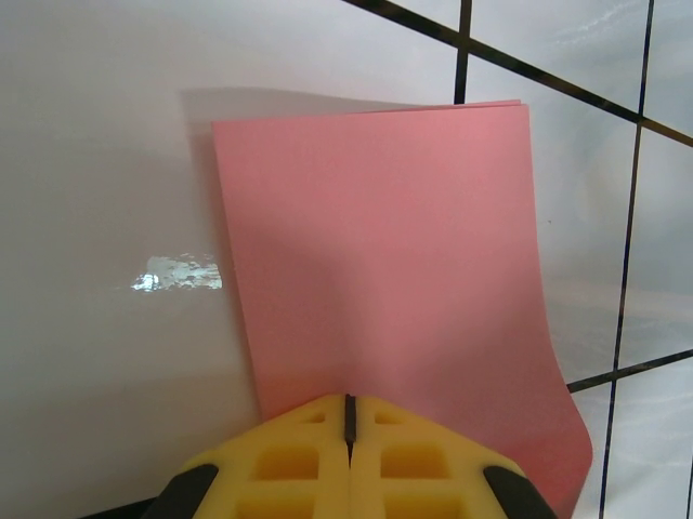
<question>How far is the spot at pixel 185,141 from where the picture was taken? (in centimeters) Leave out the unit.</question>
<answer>7.3</answer>
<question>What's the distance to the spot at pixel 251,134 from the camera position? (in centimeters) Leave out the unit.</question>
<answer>7.9</answer>
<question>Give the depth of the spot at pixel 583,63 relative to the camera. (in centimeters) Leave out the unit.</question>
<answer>13.7</answer>
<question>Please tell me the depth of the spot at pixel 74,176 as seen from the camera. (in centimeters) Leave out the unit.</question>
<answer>6.4</answer>
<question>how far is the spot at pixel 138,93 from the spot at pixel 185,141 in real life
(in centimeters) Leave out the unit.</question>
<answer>1.0</answer>
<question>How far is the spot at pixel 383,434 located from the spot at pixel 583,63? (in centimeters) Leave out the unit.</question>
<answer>13.4</answer>
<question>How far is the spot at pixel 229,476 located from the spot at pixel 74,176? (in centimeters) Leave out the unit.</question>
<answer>5.0</answer>
